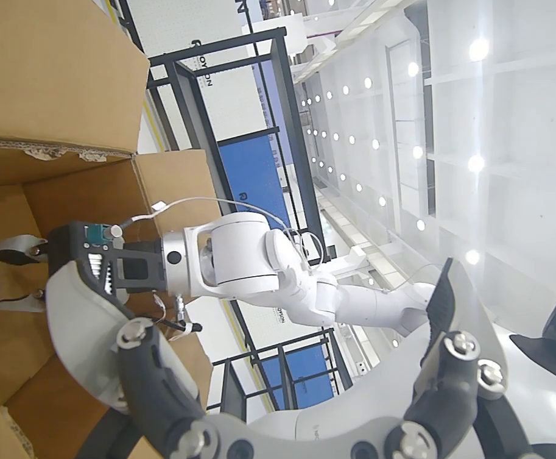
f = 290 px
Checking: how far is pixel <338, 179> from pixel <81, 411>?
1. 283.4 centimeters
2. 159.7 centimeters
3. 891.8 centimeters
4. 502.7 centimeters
3
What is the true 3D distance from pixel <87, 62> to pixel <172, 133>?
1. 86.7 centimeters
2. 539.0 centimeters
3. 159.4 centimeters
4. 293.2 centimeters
4
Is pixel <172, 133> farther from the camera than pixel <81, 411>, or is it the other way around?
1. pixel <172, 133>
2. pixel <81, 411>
1
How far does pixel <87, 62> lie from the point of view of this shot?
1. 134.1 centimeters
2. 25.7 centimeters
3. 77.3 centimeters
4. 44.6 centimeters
2
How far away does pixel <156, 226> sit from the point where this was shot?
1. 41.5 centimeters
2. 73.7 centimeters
1
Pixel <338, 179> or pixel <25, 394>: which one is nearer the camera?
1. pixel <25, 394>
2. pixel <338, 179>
1
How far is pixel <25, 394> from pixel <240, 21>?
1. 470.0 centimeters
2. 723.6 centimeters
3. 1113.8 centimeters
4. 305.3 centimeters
4
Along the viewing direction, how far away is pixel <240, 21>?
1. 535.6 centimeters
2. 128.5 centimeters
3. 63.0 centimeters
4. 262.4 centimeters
4
